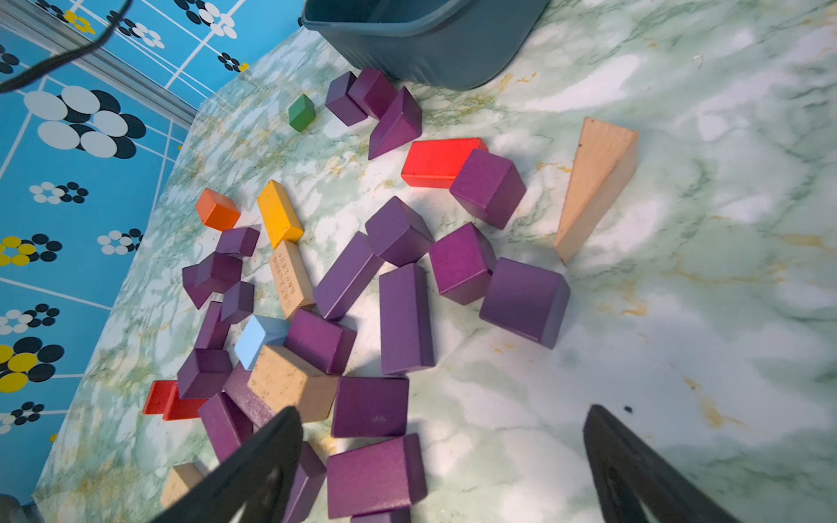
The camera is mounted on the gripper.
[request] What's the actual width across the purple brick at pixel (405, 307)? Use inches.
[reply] Close to 1.2 inches.
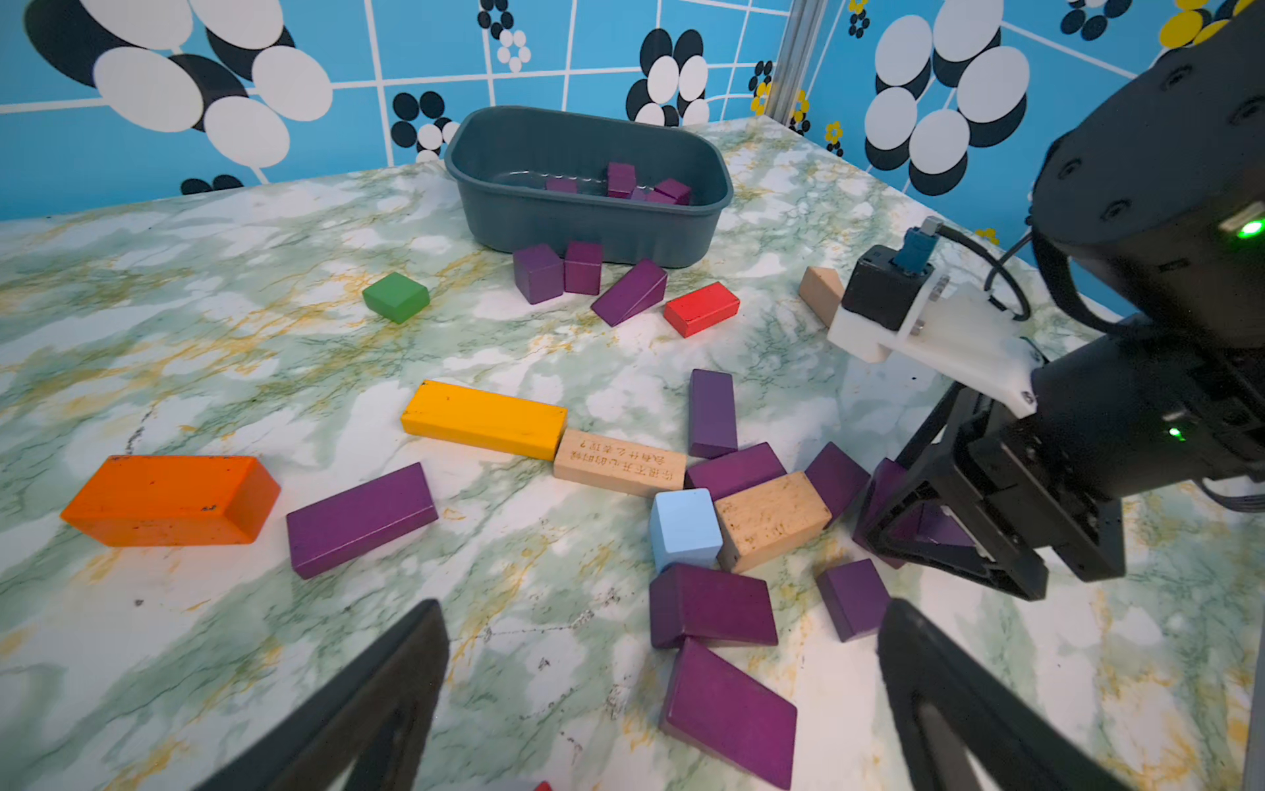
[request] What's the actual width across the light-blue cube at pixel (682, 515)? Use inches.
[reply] Close to 1.4 inches.
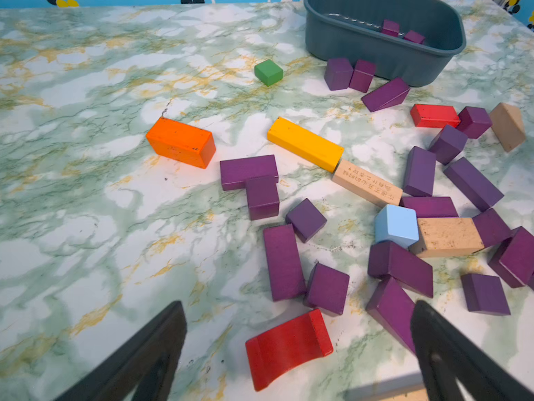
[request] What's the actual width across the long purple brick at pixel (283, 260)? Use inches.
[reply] Close to 1.2 inches.
